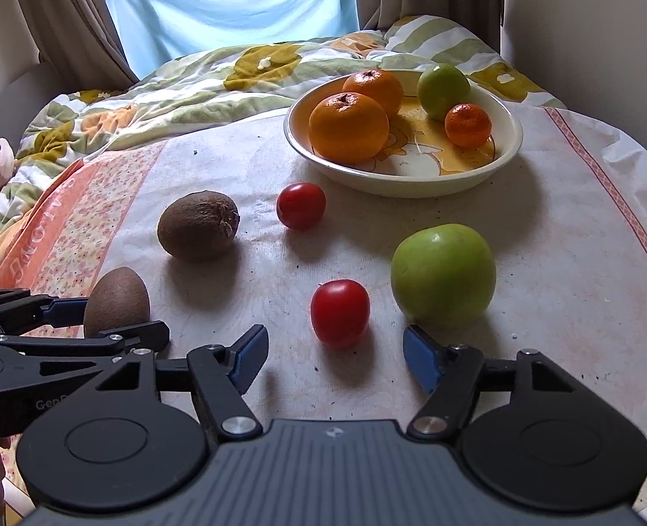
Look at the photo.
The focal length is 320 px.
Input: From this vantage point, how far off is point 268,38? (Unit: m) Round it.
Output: 1.22
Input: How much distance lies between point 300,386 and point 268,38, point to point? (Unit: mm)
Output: 1545
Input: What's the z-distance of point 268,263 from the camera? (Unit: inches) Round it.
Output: 8
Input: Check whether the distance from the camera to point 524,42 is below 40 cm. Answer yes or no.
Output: no
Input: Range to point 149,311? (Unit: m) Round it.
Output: 0.19
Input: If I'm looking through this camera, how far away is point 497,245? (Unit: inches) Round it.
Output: 8
